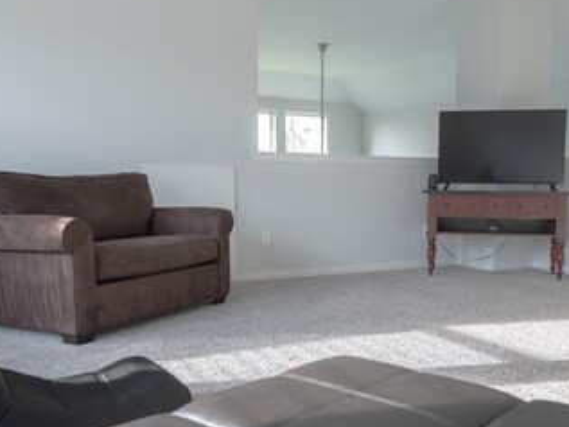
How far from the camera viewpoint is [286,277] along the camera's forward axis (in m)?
4.83

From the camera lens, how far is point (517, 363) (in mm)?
2426

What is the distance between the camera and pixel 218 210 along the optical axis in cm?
380

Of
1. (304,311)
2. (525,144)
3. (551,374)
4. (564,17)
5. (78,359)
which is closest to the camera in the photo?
(551,374)

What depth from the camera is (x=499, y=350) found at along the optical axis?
263 centimetres

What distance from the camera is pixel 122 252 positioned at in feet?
10.1

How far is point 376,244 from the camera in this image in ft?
17.0

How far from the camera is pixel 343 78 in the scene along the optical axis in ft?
32.4

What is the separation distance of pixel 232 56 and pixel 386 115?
5.95 meters

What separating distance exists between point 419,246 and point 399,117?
196 inches

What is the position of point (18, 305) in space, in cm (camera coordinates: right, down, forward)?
(-126, 46, 308)

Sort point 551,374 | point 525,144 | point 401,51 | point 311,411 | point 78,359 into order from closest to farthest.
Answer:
point 311,411
point 551,374
point 78,359
point 525,144
point 401,51

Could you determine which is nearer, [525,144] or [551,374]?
[551,374]

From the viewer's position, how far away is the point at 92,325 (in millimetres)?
2939

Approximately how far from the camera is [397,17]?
250 inches

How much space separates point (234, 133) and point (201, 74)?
474mm

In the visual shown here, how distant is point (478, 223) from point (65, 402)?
371 cm

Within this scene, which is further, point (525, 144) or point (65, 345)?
point (525, 144)

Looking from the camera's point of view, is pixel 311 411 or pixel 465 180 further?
pixel 465 180

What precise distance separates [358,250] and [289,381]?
3918 millimetres

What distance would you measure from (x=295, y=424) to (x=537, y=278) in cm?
414

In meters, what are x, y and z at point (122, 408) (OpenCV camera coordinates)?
(-0.44, 0.54, 1.70)

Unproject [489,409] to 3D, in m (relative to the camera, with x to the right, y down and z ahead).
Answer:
(0.38, 0.37, 1.06)
